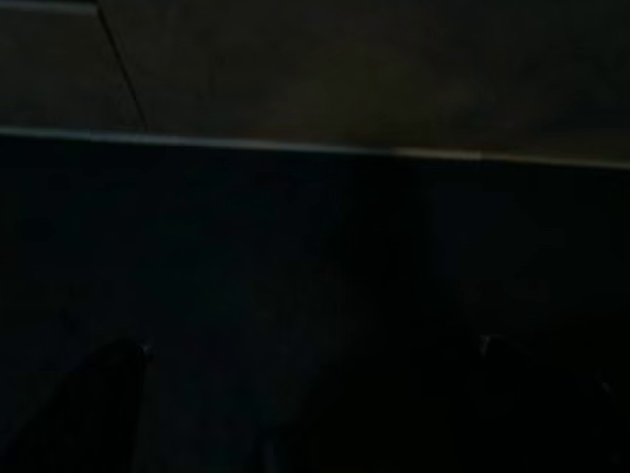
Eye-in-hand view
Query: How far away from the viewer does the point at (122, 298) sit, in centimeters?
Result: Approximately 62.3cm
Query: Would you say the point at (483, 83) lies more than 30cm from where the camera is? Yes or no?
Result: Yes
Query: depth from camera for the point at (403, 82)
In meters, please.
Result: Approximately 0.440m
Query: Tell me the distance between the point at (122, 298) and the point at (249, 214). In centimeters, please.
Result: Approximately 16.8cm
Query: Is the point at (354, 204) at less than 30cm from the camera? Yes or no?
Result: No
